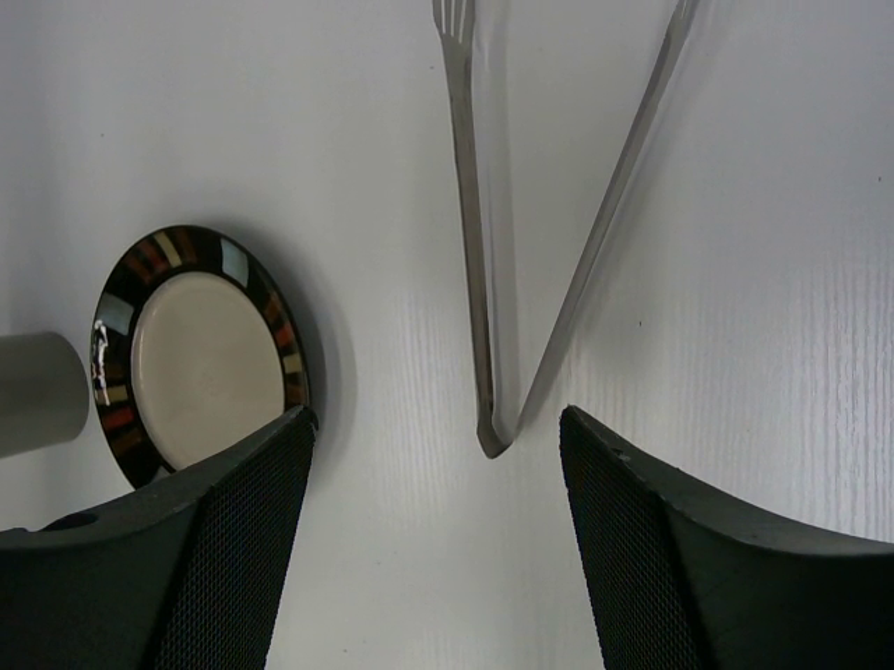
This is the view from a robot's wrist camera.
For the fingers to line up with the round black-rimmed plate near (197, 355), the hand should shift 180 millimetres to the left.
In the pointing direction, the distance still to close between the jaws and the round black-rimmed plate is 170 millimetres.
